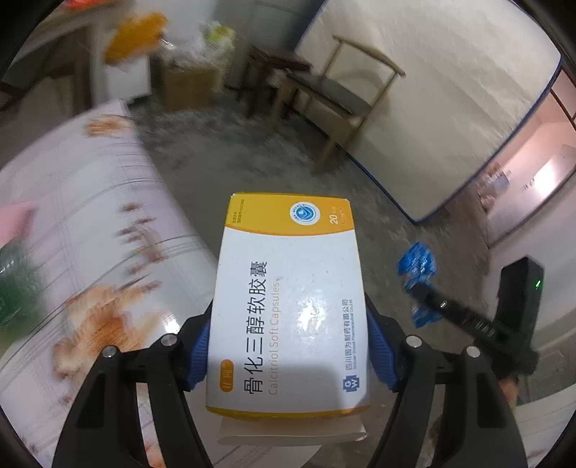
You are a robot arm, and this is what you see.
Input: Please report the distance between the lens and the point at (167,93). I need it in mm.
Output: 901
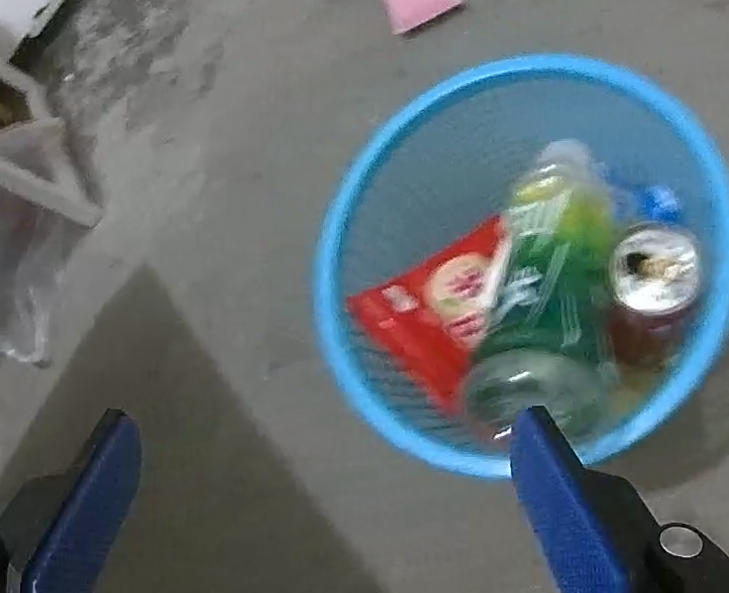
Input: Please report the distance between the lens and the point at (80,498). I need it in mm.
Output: 82
